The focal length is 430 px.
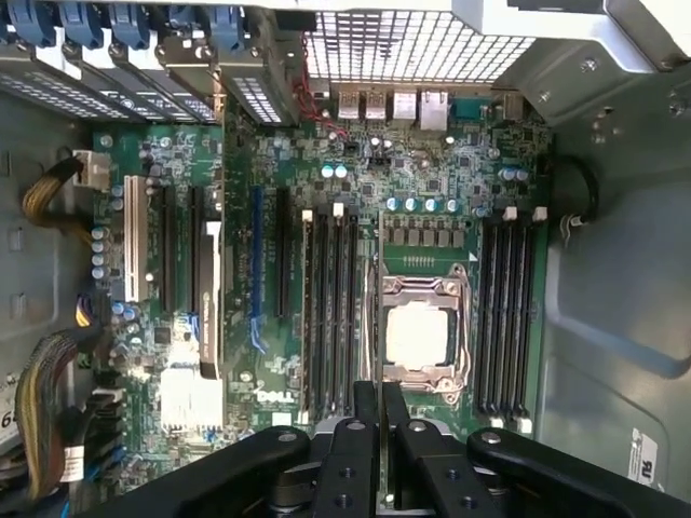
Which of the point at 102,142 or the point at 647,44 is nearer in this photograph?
the point at 647,44

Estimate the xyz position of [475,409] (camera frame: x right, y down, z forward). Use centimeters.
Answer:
(9.4, 10.5, 30.5)

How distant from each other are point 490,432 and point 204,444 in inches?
10.43

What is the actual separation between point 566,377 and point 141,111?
1.060ft

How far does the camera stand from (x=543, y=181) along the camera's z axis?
0.972 ft

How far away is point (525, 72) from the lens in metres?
0.223

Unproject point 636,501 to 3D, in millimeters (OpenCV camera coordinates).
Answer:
(52, 42, 75)

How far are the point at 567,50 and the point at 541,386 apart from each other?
0.223m

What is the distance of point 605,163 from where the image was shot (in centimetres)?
23.6

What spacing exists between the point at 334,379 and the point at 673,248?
0.213 metres

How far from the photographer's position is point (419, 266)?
30.1 cm

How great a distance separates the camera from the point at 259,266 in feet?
0.992

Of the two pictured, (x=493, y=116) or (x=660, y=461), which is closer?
(x=660, y=461)

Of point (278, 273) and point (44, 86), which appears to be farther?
point (278, 273)

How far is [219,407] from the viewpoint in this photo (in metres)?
0.304

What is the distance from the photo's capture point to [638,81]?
0.170m

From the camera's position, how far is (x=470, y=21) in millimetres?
152

